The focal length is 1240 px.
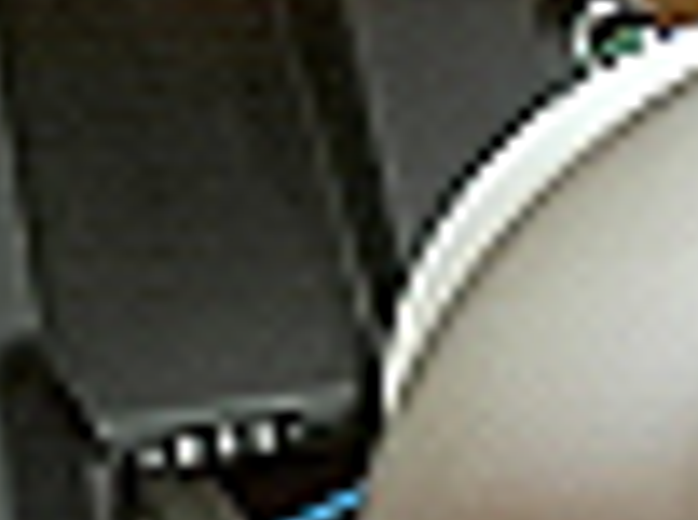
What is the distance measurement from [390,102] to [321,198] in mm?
58

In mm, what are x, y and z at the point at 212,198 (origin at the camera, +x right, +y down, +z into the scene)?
(-65, -29, 582)

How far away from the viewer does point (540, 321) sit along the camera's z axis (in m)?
0.140

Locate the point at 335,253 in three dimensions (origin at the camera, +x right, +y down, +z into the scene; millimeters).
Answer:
(-8, -4, 615)

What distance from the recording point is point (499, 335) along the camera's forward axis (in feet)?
0.473

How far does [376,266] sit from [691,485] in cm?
49.2

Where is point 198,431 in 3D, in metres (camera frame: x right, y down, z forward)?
(-0.067, 0.075, 0.543)

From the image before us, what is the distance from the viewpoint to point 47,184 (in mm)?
534

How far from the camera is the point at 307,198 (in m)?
0.616

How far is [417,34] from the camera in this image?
2.108 feet

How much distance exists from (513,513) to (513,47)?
1.876 feet

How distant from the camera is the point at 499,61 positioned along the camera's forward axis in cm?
67.1

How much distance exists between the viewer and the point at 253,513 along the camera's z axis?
0.432 m

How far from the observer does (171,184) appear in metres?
0.571

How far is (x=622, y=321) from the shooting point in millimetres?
132
